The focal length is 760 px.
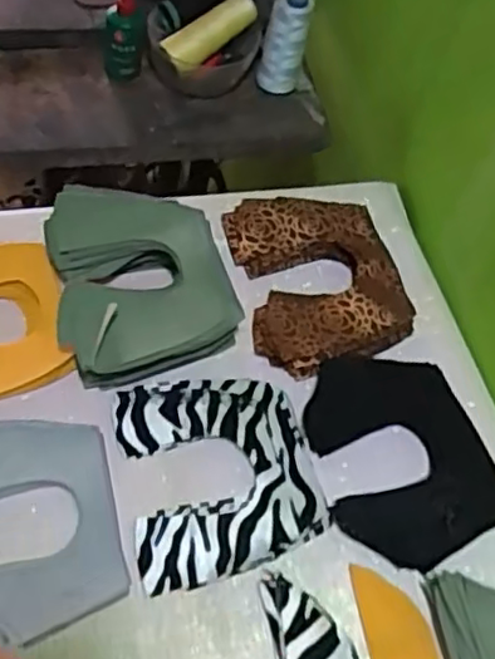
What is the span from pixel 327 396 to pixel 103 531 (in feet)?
0.708

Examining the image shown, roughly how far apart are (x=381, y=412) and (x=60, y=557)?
28.3cm

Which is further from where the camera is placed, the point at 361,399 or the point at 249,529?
the point at 361,399

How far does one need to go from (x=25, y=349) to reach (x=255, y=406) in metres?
0.194

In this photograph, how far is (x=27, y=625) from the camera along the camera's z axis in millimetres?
506

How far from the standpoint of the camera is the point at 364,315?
2.198ft

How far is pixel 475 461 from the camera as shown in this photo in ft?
1.985

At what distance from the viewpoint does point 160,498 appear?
573 mm

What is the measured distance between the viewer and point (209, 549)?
555 mm

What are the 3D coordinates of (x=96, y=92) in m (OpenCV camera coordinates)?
(-0.162, -0.255, 0.786)

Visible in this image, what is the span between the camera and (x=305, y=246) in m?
0.711

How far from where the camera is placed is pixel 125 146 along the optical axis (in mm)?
782

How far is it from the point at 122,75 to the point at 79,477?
0.469 meters

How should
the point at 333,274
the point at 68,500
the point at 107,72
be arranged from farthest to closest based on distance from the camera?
the point at 107,72
the point at 333,274
the point at 68,500

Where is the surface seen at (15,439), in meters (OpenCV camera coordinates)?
(-0.179, 0.085, 0.571)

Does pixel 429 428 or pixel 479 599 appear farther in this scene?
pixel 429 428

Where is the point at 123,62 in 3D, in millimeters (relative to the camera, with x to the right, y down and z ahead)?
(-135, -293, 802)

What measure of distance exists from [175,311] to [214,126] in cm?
29.8

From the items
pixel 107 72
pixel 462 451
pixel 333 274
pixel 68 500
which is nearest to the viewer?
pixel 68 500

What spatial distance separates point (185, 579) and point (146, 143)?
0.448 m

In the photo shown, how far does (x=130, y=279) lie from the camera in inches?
26.69

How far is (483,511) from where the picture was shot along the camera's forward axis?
0.597 m
